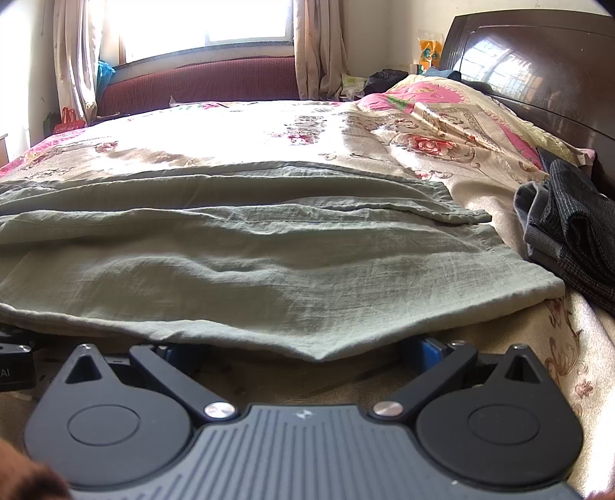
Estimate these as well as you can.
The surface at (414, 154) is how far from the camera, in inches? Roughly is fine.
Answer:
roughly 16 inches
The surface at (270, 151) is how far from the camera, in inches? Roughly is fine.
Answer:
roughly 16 inches
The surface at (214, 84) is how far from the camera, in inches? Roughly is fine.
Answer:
roughly 58 inches
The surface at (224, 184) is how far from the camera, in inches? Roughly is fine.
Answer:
roughly 8 inches
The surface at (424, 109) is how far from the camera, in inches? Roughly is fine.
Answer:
roughly 22 inches
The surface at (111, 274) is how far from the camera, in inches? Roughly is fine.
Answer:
roughly 5 inches
